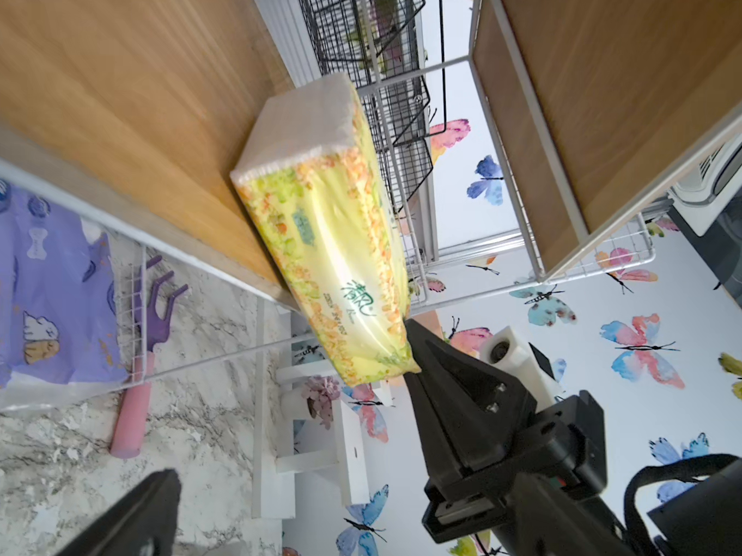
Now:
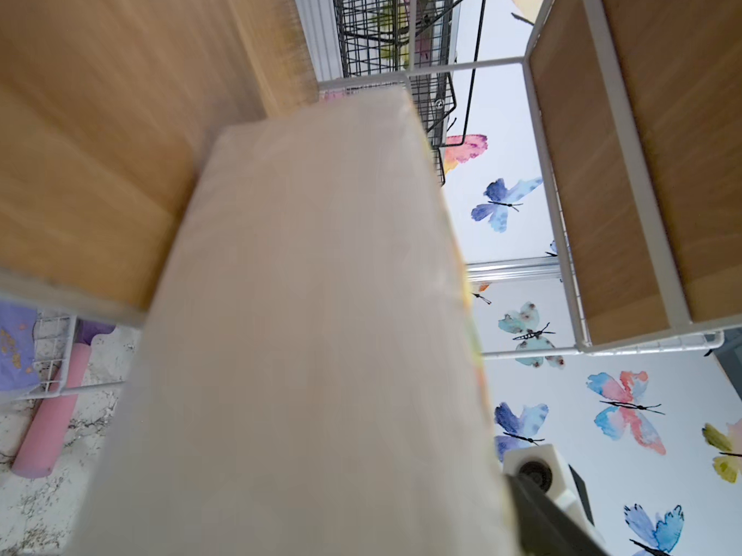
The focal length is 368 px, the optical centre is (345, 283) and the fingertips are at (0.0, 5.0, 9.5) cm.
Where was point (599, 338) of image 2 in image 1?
[548, 268]
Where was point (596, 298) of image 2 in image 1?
[544, 238]
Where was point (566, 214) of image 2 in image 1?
[516, 176]
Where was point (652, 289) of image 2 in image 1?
[567, 217]
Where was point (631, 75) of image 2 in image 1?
[532, 66]
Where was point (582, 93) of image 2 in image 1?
[509, 80]
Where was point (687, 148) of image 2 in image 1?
[566, 114]
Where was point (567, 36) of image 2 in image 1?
[492, 35]
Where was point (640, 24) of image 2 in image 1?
[530, 25]
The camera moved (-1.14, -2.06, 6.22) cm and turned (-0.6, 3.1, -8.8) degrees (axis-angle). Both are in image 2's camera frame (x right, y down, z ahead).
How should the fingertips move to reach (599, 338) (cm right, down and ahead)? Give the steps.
Match in image 1: (548, 268)
Lens distortion: small
With the camera's turn undone = (548, 268) rotated by (0.6, -3.1, 8.8) degrees = (523, 294)
Parallax in x = 523 - 599 = -76 px
Pixels from centre = 523 - 345 = 178 px
Depth = (focal length × move right - pixels from centre × move ahead) / parallax = (368 × (-1.14) - 178 × 6.22) / (-76) = (-419.52 - 1107.16) / (-76) = -1526.68 / (-76) = 20.1 cm
Right of the camera ≈ 13.9 cm
Down from the camera ≈ 2.8 cm
From the fingertips = (right, down, depth) - fingertips = (13.9, 2.8, 20.1) - (0.0, 5.0, 9.5) = (13.9, -2.2, 10.6) cm
Between the fingers? no
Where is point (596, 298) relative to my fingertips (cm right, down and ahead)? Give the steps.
Match in image 1: (544, 238)
Lens distortion: small
With the camera's turn undone = (544, 238) rotated by (0.6, -3.1, 8.8) degrees = (524, 264)
Parallax in x = 524 - 596 = -72 px
Pixels from centre = 524 - 345 = 179 px
Depth = (focal length × move right - pixels from centre × move ahead) / parallax = (368 × (-1.14) - 179 × 6.22) / (-72) = (-419.52 - 1113.38) / (-72) = -1532.9 / (-72) = 21.3 cm
Right of the camera = (x - centre x) × depth / focal length = (596 - 345) × 21.3 / 368 = 14.5 cm
Down from the camera = (y - centre y) × depth / focal length = (298 - 283) × 21.3 / 368 = 0.9 cm
From the fingertips = (right, down, depth) - fingertips = (14.5, 0.9, 21.3) - (0.0, 5.0, 9.5) = (14.5, -4.1, 11.8) cm
Between the fingers? no
